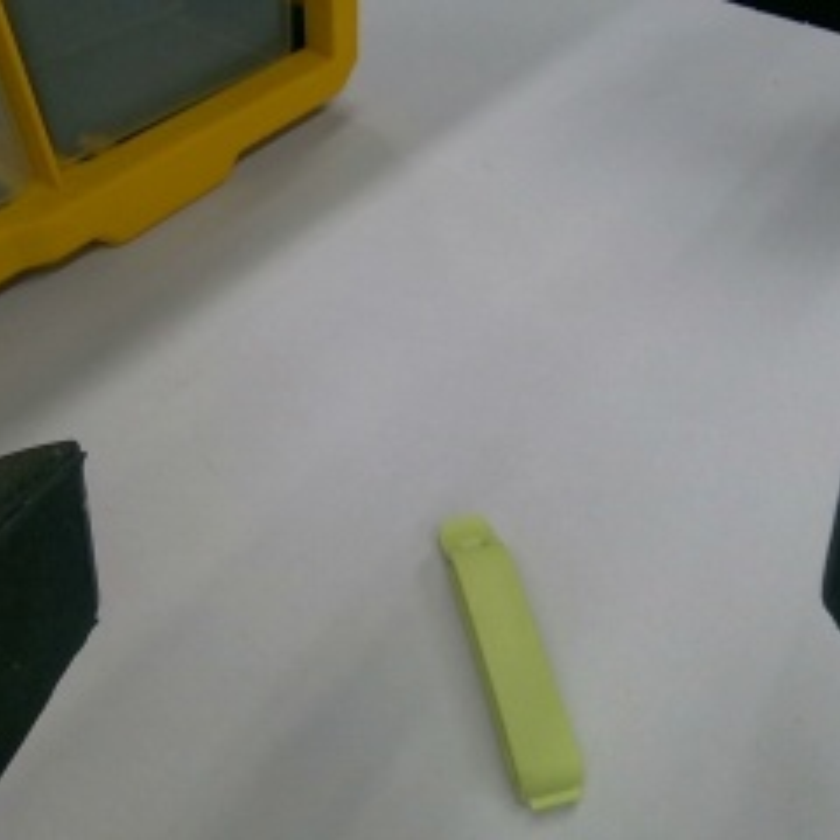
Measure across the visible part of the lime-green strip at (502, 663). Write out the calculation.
True size ≈ 1.4 cm
Edge pixels: (479, 670), (543, 651)
Size in the image = √((543 − 479)² + (670 − 651)²) = 67 px
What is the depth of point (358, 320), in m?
0.233
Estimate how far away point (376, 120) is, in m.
0.307
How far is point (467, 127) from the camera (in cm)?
30.7
